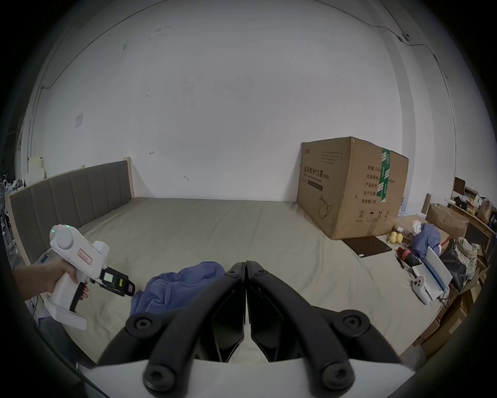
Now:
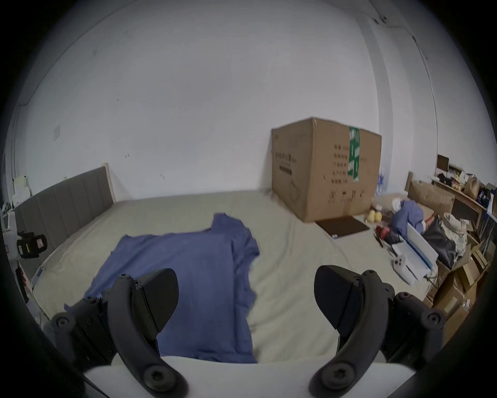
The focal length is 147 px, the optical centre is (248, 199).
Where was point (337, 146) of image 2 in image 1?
[371, 167]
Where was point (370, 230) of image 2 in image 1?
[392, 251]
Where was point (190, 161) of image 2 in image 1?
[217, 166]
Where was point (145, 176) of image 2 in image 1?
[169, 175]
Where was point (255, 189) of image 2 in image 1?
[280, 201]
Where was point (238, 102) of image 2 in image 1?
[271, 112]
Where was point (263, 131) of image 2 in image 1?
[293, 144]
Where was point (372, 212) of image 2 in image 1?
[394, 233]
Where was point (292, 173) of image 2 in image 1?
[322, 189]
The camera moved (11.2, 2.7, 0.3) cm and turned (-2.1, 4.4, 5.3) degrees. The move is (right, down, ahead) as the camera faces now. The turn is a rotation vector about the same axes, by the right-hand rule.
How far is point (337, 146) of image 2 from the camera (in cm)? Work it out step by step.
Same point in image 1: (371, 167)
Lens distortion: too large to triangulate
Estimated depth ≈ 57.7 cm
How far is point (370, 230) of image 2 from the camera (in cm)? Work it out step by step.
Same point in image 1: (392, 251)
Lens distortion: too large to triangulate
Estimated depth ≈ 57.0 cm
